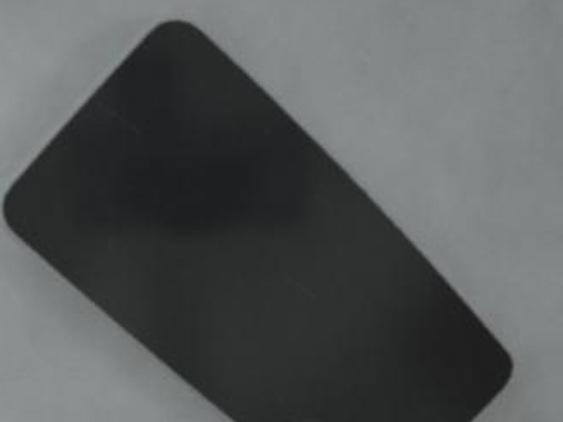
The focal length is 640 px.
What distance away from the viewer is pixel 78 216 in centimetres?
15.3

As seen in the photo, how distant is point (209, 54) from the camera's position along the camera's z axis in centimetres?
15.3

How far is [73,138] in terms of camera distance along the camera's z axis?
0.15 metres

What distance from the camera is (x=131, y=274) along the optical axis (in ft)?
0.52

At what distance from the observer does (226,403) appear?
17.1 centimetres

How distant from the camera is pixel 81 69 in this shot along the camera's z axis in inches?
6.08
